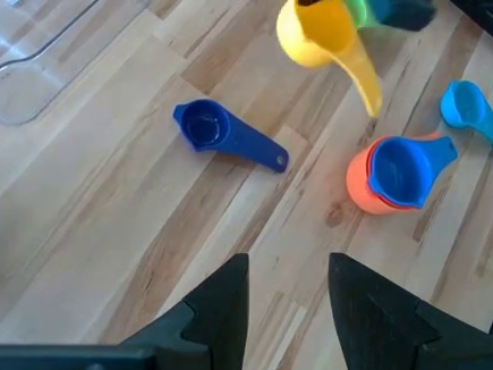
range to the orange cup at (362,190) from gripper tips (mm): 303
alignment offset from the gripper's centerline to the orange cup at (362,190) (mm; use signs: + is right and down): 99, 61
